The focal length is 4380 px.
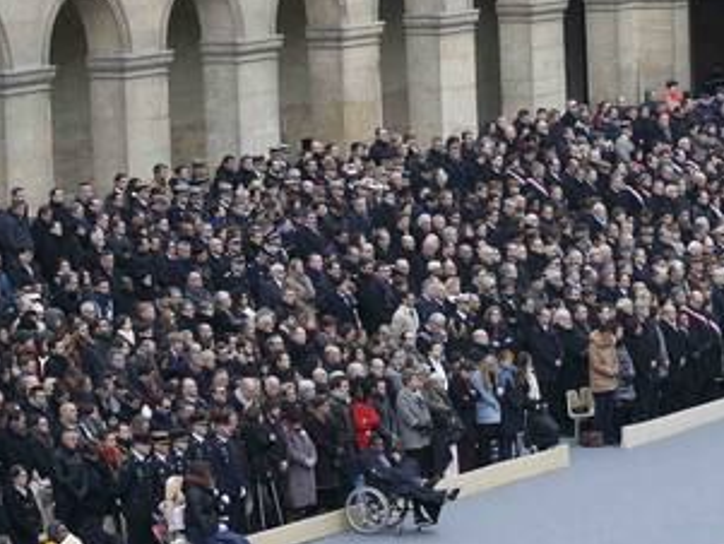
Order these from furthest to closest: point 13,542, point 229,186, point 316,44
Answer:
1. point 316,44
2. point 229,186
3. point 13,542

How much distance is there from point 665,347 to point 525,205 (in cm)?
684

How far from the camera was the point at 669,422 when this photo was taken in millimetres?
49866

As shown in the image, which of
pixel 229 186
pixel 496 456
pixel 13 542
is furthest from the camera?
pixel 229 186

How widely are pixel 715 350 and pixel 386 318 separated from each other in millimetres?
3873

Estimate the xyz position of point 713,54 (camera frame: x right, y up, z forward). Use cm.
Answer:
(638, 396, 7940)

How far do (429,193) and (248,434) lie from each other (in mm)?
14349

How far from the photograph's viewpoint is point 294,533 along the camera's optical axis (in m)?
43.8

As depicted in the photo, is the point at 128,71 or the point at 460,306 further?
the point at 128,71

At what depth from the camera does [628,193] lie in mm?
58676

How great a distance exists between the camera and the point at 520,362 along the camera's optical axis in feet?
157

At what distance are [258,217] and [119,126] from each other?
8201 millimetres

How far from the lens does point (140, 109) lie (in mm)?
62468

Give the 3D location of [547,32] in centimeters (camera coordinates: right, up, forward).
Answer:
(306, 395, 7216)

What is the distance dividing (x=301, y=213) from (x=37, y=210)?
392 cm

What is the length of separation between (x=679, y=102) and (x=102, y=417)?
24.9 metres

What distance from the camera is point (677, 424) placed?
164 ft

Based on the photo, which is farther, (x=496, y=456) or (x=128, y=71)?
(x=128, y=71)

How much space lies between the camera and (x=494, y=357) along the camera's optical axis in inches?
1874

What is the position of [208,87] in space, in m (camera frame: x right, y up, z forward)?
(-2.27, 2.71, 64.60)

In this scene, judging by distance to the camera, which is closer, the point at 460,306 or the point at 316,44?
the point at 460,306

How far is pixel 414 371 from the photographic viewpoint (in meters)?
46.3

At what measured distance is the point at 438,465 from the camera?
150ft
